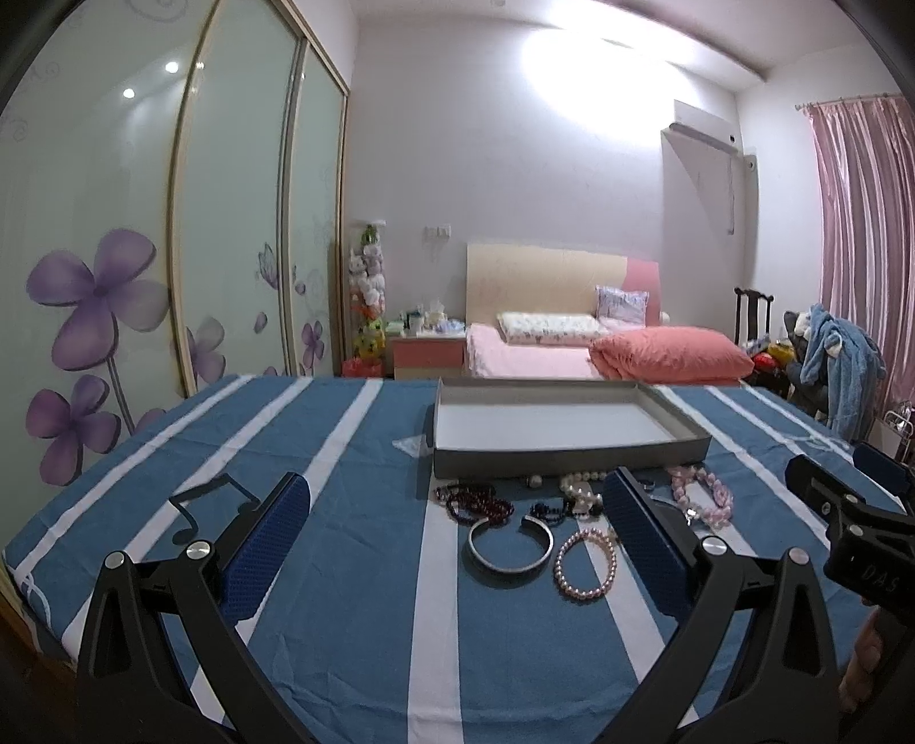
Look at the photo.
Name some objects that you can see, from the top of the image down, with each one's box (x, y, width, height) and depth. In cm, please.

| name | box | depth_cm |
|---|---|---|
| white floral pillow | [596, 286, 53, 40] | 224.4 |
| white floral pillow | [498, 312, 109, 35] | 201.1 |
| pink folded quilt | [590, 326, 164, 59] | 125.7 |
| gray rectangular tray | [433, 378, 278, 101] | 43.6 |
| white bead bracelet | [559, 471, 49, 45] | 31.8 |
| dark red bead bracelet | [436, 483, 78, 43] | 29.5 |

